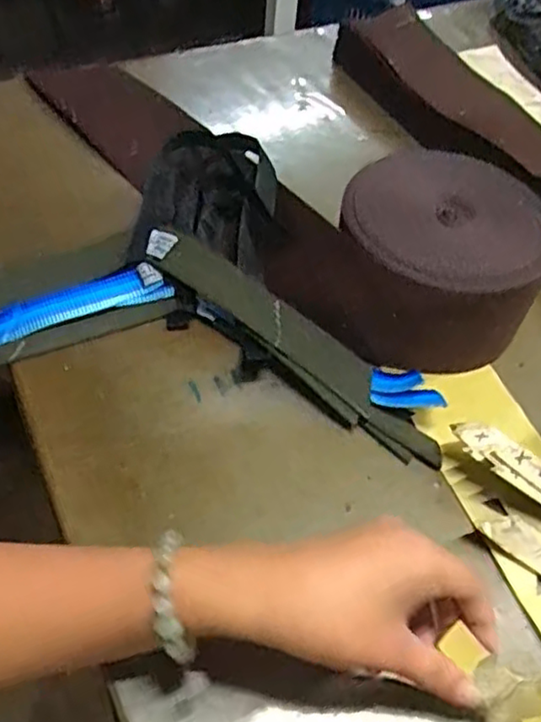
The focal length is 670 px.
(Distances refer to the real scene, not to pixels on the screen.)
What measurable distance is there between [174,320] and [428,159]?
21.5 cm

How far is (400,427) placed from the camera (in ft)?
1.421

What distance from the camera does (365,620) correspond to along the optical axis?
297 mm

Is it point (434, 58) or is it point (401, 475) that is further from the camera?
point (434, 58)

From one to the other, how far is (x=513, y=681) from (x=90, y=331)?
332mm

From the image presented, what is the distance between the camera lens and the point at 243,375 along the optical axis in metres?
0.453

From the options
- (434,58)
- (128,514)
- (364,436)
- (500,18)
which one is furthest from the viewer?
(500,18)

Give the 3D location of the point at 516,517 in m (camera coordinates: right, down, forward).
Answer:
(0.145, 0.092, 0.396)

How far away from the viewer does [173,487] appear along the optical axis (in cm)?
40.0

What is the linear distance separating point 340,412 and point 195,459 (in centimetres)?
9.9

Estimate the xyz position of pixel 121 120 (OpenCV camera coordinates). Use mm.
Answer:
(-160, -259, 723)

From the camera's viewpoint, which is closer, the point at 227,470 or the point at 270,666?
the point at 270,666

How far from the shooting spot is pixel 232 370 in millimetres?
454

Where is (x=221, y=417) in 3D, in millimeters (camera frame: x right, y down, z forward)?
(-32, 37, 434)

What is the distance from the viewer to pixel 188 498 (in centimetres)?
39.9

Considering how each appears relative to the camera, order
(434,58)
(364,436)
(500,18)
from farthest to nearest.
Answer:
(500,18), (434,58), (364,436)

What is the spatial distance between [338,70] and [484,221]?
332mm

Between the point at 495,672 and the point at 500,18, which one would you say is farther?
the point at 500,18

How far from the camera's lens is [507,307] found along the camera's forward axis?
441 mm

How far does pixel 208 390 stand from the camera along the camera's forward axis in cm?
44.5

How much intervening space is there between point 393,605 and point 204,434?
168 millimetres

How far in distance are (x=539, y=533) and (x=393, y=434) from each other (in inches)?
4.01

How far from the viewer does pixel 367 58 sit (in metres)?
0.672
